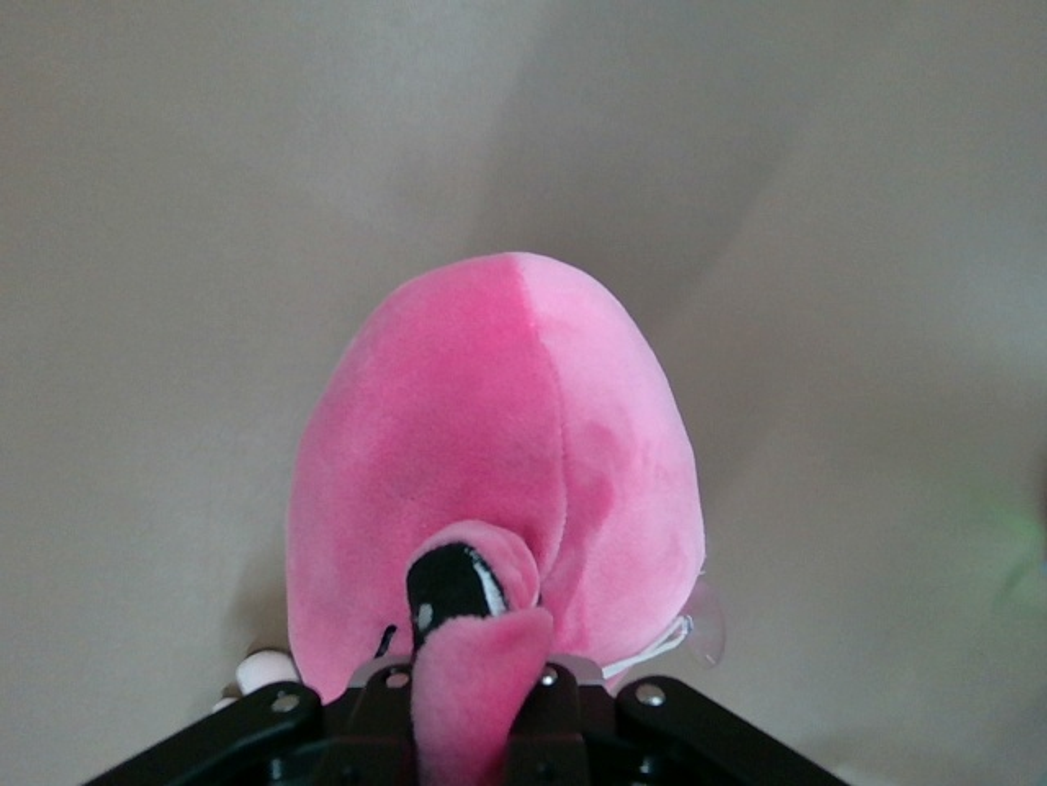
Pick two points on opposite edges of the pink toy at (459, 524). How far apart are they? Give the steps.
Real span ≈ 13.3 cm
Endpoints: (293, 652), (660, 370)
Apparent span = √((660 - 293)² + (652 - 370)²) = 463 px
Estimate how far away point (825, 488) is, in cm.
48.9
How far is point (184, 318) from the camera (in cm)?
38.9
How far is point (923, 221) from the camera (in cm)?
41.5
